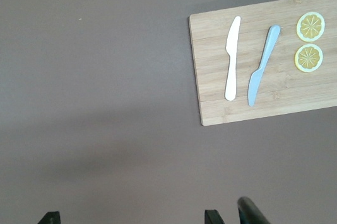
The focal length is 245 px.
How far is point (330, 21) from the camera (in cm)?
49.9
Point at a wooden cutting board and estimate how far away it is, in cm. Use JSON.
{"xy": [273, 61], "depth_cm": 51.5}
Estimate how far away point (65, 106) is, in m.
0.547
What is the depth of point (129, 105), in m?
0.546
